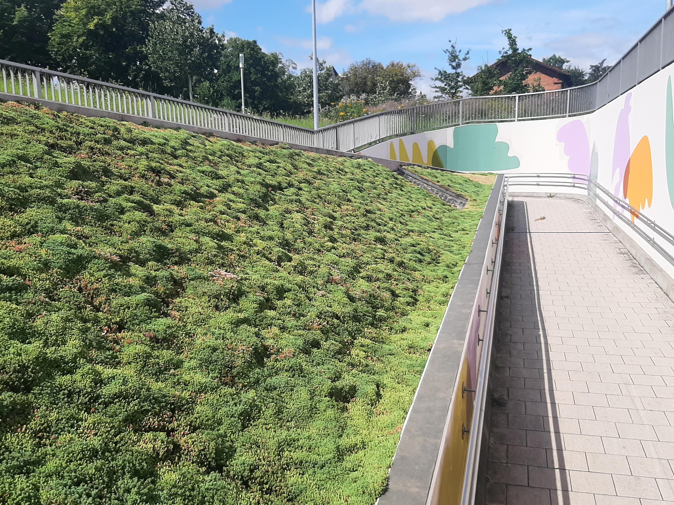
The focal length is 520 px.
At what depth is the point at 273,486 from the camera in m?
4.07

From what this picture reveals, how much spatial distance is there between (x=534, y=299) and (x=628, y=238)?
17.4 ft

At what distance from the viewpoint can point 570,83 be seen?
7245 cm

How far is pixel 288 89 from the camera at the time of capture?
213ft

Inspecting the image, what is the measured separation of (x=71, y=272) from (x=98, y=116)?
6882mm

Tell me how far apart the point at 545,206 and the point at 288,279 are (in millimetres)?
16917

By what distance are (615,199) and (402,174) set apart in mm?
8183

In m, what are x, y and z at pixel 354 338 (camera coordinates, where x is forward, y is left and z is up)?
(7.11, -0.24, -1.18)

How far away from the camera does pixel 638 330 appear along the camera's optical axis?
28.7 ft

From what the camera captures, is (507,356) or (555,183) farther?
(555,183)

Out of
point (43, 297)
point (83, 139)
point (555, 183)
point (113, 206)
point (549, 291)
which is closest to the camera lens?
point (43, 297)

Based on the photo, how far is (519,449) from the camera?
5693mm

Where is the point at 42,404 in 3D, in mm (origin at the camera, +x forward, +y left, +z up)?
(3910, 2224, -1148)

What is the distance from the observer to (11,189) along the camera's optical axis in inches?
259

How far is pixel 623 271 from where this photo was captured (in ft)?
39.9

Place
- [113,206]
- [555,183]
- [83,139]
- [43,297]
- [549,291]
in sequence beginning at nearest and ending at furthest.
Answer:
[43,297] → [113,206] → [83,139] → [549,291] → [555,183]

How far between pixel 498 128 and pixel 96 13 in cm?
3944

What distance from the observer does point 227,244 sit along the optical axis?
26.7ft

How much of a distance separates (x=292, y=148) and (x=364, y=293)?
31.3 feet

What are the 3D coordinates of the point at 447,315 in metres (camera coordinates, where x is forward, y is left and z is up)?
(5.64, -1.19, -0.68)

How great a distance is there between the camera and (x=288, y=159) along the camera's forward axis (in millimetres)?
15196

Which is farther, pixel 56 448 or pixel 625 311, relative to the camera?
pixel 625 311

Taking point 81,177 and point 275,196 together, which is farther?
point 275,196
